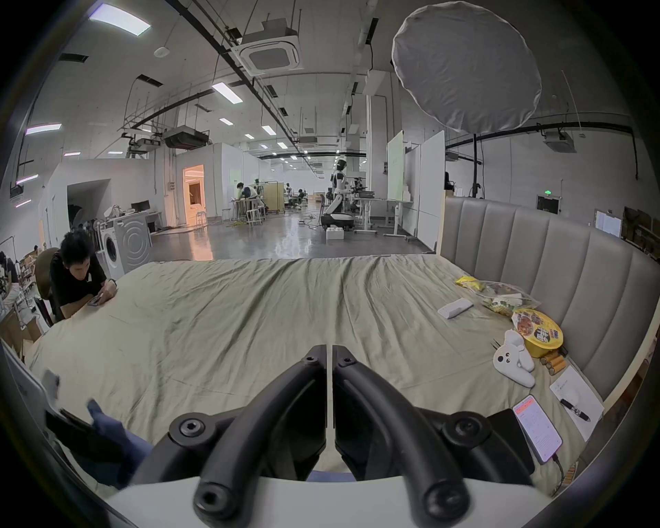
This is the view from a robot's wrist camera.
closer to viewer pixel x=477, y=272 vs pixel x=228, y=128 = Pixel x=477, y=272
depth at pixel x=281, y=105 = 18.1 feet
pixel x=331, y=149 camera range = 21.9 feet
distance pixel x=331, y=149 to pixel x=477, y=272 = 24.4 feet
